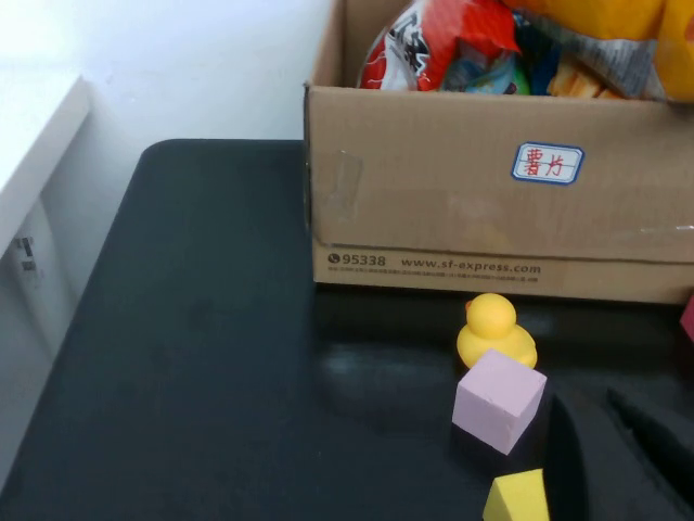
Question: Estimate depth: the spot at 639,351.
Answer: 44.0 cm.

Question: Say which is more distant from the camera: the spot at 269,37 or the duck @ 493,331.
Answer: The spot at 269,37.

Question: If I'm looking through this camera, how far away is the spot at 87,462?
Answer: 36.9 cm.

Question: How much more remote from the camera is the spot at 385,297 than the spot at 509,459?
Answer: 10.4 cm.

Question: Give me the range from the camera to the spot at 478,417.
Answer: 37.5 cm.

